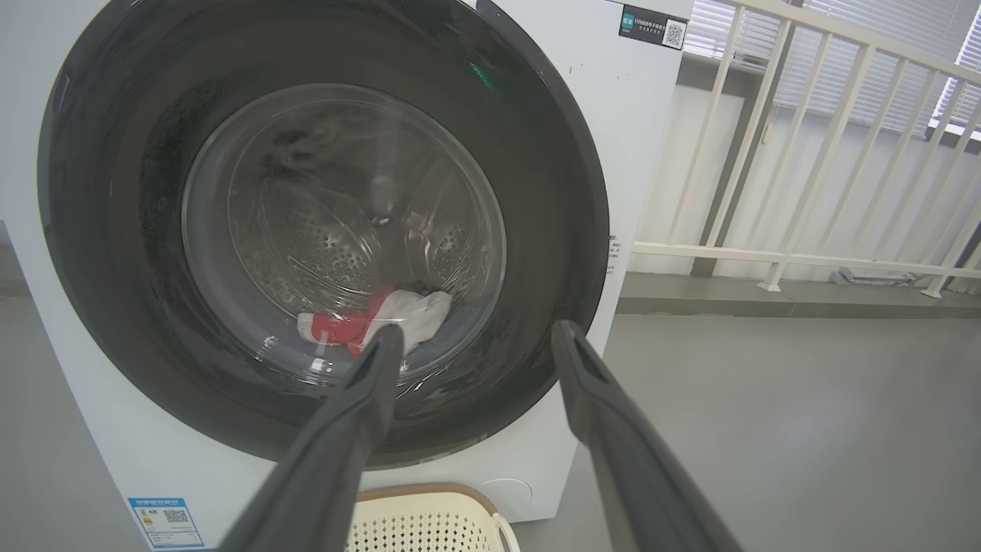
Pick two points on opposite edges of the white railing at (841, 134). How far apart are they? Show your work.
True span ≈ 94.6 cm
Edge pixels: (806, 265), (869, 31)
Span in the image = √((869 - 806)² + (265 - 31)²) = 242 px
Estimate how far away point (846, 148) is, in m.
1.564
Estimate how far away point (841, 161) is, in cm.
158.4
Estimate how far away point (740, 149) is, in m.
1.539
